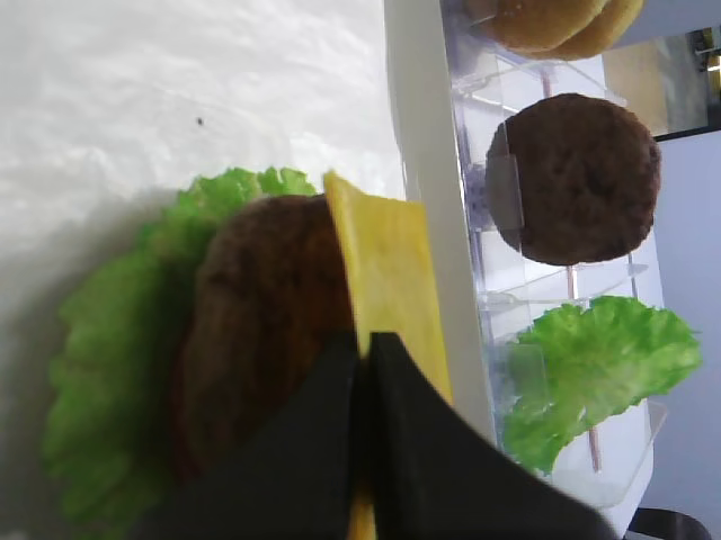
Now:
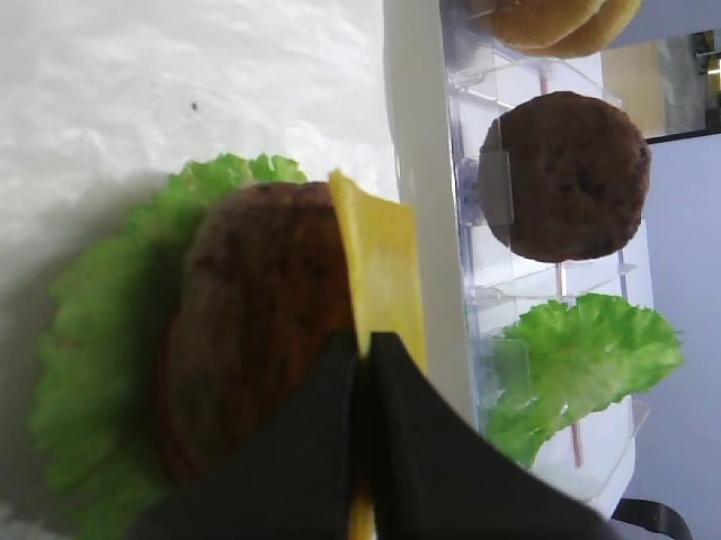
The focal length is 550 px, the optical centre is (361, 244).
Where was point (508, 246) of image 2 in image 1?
[519, 251]
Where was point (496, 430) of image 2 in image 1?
[513, 437]
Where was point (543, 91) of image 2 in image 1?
[547, 94]
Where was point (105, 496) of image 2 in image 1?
[122, 522]
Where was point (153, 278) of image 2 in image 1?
[164, 296]
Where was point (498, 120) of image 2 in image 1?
[504, 125]
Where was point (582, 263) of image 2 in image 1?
[594, 265]
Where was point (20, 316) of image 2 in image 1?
[31, 340]
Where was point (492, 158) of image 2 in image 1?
[500, 162]
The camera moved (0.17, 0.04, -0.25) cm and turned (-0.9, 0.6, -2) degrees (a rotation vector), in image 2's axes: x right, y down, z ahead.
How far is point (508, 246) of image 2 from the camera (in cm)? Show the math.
In image 1: (519, 251)
Lens distortion: small
Corrected for the turn = (519, 251) rotated by (0.9, -0.6, 2) degrees = (513, 248)
Parallax in x = 513 - 508 = 5 px, too small to triangulate
Depth ≈ 30.3 cm
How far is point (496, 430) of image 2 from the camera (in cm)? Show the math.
In image 1: (513, 437)
Lens distortion: small
Corrected for the turn = (513, 437) rotated by (0.9, -0.6, 2) degrees = (499, 432)
Parallax in x = 499 - 496 = 3 px, too small to triangulate
Depth ≈ 31.3 cm
